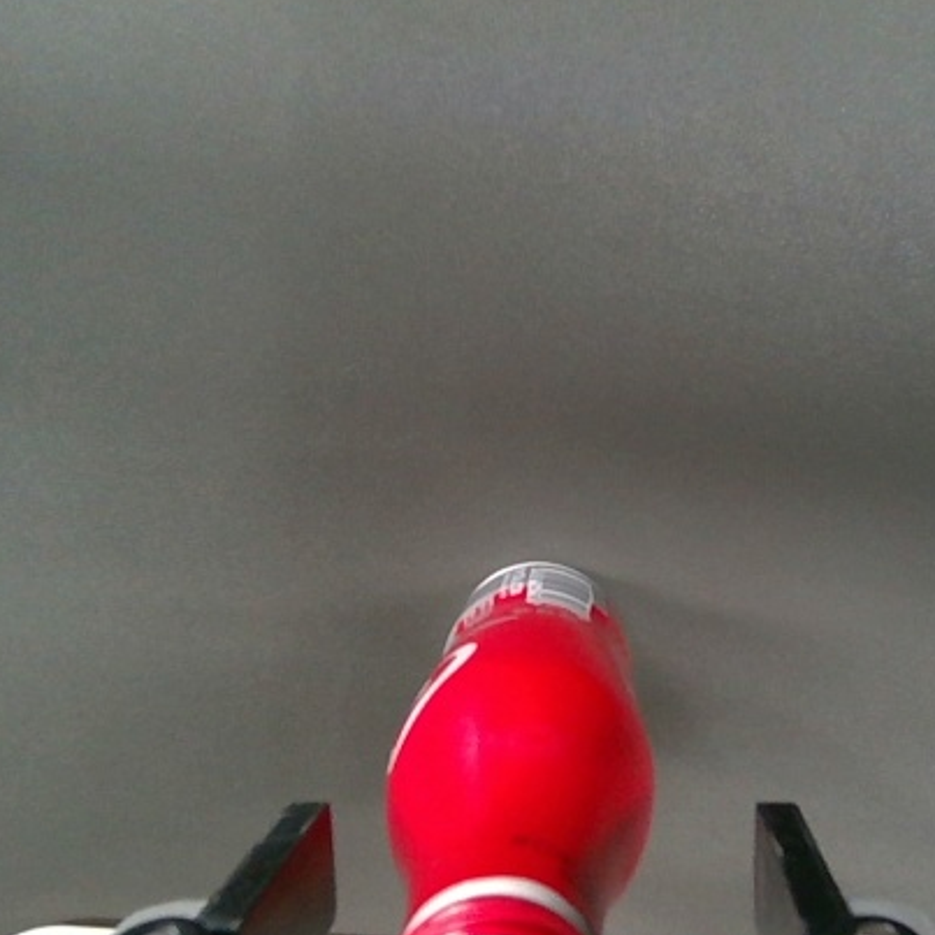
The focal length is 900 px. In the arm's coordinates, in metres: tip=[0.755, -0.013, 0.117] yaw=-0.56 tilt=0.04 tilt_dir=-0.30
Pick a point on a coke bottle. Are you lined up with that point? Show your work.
Coke bottle: pixel (516, 771)
Spot straight below the gripper: (532, 832)
Gap right in the picture ~ -0.001 m
Gap up in the picture ~ 0.017 m
Picture right, in the arm's axes = (cos(yaw), sin(yaw)) = (cos(-0.56), sin(-0.56)) = (0.847, -0.531)
Picture up, in the arm's axes = (-sin(yaw), cos(yaw)) = (0.531, 0.847)
Move = gap right * picture right + gap up * picture up = -0.001 * (0.847, -0.531) + 0.017 * (0.531, 0.847) = (0.008, 0.015) m
Goal = tip + move = (0.755, -0.013) + (0.008, 0.015) = (0.763, 0.002) m
Distance to move = sqrt(0.008**2 + 0.015**2) = 0.017 m
Lined up (within 0.02 m)? 0.017 < 0.02, so yes
